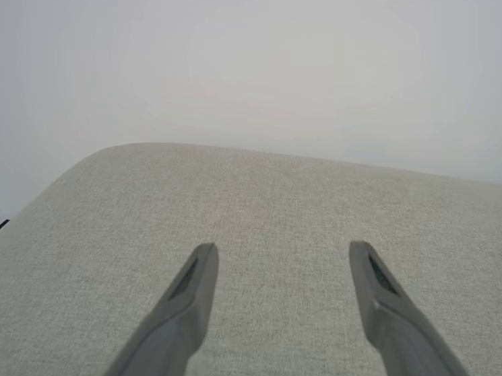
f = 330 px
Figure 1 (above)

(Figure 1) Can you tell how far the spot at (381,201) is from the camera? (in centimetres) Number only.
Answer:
33.9
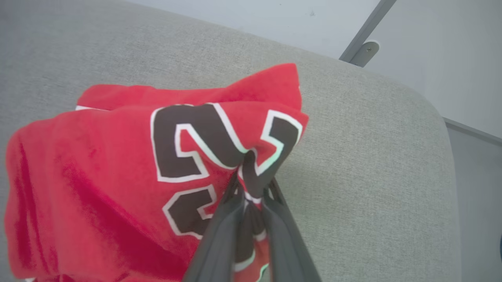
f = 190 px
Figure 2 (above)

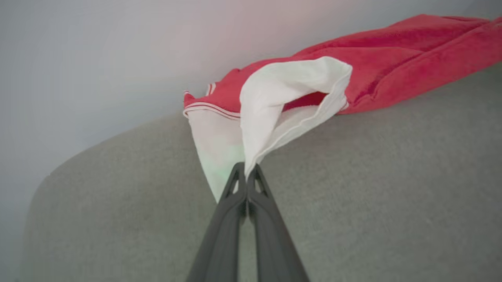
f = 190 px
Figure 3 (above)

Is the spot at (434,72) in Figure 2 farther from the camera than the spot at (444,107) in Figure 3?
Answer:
yes
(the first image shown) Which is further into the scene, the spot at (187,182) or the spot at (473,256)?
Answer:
spot at (187,182)
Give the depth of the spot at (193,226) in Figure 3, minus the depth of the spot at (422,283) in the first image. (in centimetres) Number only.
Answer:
-5.2
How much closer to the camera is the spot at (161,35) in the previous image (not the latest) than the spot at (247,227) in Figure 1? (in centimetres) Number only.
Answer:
6.5
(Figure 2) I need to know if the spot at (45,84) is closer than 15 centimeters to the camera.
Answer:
no
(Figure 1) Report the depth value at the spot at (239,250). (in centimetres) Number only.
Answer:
28.6
